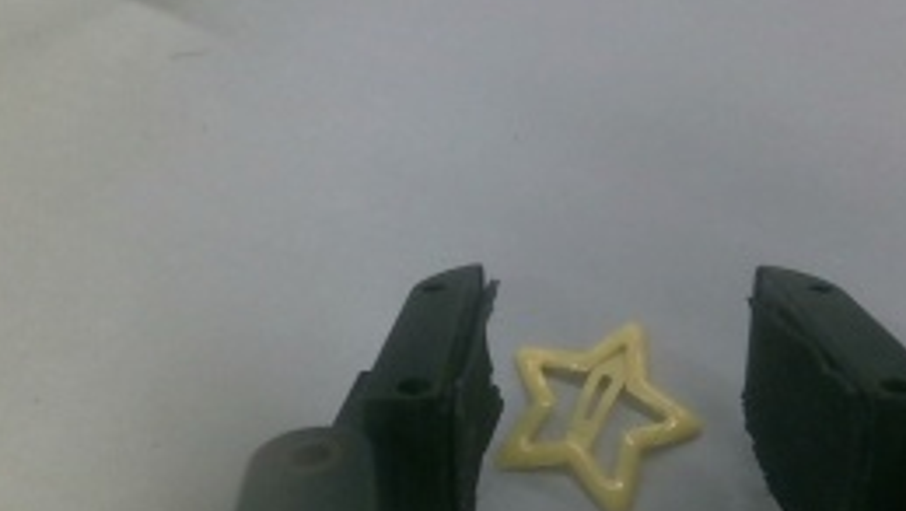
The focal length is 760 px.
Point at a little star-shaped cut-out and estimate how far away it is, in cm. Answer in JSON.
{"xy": [610, 362], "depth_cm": 11.9}
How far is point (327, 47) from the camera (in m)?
0.160
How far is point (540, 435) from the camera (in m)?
0.113
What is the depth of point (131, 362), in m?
0.122
